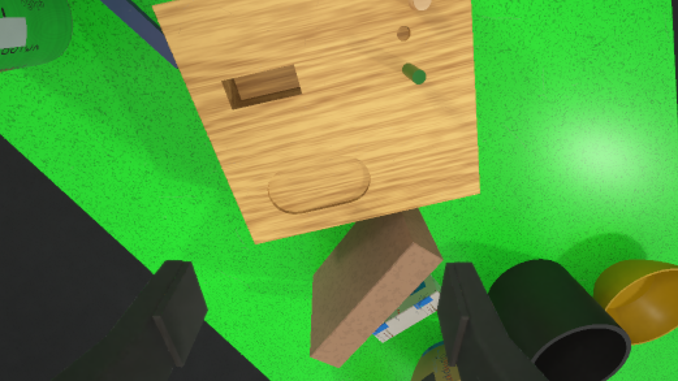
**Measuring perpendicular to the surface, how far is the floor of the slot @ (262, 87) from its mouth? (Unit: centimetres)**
~2.8 cm

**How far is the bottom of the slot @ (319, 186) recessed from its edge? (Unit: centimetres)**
~0.4 cm

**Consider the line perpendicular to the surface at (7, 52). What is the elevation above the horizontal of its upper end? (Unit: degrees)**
~0°

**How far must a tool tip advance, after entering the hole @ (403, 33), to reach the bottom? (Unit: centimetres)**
~0.5 cm

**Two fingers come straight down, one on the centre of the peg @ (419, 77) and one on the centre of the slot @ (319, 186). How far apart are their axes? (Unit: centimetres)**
~9.5 cm

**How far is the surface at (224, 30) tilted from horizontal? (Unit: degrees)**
~0°

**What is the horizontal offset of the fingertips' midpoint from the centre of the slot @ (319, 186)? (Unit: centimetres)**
~4.0 cm

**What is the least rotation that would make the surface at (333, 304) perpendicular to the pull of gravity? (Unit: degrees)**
~90°

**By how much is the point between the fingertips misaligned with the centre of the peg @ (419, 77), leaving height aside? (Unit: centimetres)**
~6.4 cm

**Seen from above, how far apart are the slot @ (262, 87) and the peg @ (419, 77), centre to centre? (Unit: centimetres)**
~8.8 cm

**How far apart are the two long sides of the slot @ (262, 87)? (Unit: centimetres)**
~1.7 cm

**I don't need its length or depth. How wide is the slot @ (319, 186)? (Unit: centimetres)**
~3.6 cm

